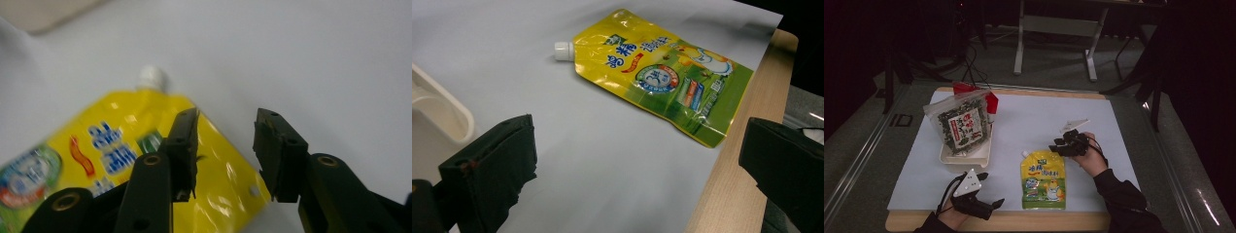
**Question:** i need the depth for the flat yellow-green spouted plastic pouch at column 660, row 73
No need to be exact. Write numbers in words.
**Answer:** eight inches

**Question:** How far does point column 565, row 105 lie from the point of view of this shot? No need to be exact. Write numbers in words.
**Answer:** eight inches

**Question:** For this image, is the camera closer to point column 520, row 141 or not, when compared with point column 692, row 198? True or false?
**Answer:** true

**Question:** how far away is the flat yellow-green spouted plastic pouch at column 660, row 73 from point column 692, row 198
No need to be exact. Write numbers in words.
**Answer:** five inches

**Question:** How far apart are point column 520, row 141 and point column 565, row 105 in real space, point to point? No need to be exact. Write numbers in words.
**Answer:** five inches

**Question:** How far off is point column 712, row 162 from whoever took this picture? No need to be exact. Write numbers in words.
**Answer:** seven inches

